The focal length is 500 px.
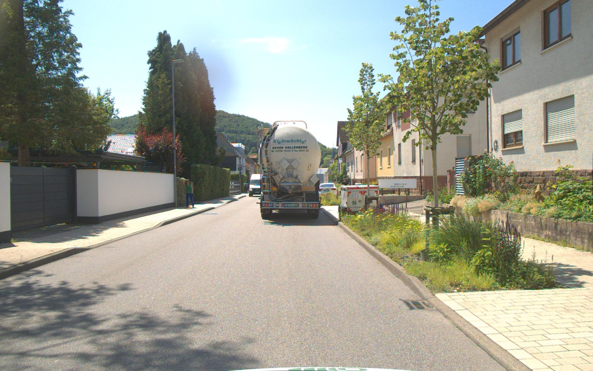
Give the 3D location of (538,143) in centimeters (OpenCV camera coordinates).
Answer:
(816, -128, 1718)

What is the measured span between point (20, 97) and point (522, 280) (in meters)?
17.2

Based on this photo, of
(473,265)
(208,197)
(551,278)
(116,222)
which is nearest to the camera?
(551,278)

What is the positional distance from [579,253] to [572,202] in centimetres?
154

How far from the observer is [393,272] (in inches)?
341

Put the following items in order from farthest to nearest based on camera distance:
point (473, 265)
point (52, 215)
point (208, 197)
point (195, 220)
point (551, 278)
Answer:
point (208, 197) > point (195, 220) > point (52, 215) > point (473, 265) > point (551, 278)

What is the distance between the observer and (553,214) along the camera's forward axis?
438 inches

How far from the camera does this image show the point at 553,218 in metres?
11.1

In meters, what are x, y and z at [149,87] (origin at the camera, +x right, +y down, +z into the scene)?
(-11.73, -6.94, 38.45)

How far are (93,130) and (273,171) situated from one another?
700cm

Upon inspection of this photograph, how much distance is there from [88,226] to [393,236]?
10.8 meters

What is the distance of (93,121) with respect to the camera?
17860 mm

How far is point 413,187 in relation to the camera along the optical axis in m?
32.8

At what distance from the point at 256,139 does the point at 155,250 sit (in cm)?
822

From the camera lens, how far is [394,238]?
11135 millimetres

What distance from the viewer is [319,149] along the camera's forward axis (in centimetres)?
1948

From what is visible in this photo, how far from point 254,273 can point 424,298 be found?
10.1 feet

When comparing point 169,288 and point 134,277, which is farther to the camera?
point 134,277

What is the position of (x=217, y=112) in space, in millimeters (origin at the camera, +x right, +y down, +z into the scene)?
(-7997, -6393, 47598)

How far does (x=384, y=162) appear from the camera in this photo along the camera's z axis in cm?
4431

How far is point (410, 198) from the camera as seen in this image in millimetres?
31561

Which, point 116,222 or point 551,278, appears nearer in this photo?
point 551,278

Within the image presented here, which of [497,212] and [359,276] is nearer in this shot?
[359,276]
